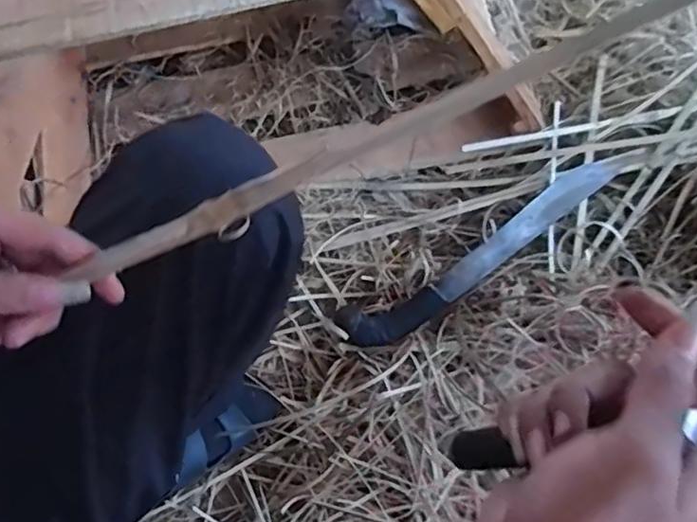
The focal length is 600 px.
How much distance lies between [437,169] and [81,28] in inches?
18.23

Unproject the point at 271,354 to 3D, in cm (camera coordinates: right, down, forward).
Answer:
(-9.5, 11.5, 71.7)

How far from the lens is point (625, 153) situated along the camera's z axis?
786mm

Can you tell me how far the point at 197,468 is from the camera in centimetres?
60.4

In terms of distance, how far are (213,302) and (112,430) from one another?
4.14 inches

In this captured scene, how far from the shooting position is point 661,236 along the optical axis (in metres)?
0.785

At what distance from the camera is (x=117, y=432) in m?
0.343

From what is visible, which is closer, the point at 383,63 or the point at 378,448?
the point at 378,448

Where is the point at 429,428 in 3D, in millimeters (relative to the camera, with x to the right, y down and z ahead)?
(83, 180, 645)

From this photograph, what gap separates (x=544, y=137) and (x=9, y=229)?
0.663 meters

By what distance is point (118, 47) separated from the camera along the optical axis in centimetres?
77.5

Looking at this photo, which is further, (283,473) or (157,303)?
(283,473)

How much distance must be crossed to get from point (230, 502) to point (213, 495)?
2.1 centimetres

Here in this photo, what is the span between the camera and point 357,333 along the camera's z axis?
683mm

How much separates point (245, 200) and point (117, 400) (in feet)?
0.512

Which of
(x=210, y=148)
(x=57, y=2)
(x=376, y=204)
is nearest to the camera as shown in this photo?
(x=210, y=148)

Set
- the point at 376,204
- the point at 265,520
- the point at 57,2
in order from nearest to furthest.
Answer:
the point at 57,2, the point at 265,520, the point at 376,204

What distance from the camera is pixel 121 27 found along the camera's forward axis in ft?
1.509

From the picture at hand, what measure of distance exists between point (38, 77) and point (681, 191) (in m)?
0.773

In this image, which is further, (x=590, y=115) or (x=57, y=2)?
(x=590, y=115)

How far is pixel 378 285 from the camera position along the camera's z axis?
0.746m

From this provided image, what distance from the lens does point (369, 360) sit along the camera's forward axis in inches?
27.47

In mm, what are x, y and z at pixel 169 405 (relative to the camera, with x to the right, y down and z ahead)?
(-111, 90, 355)
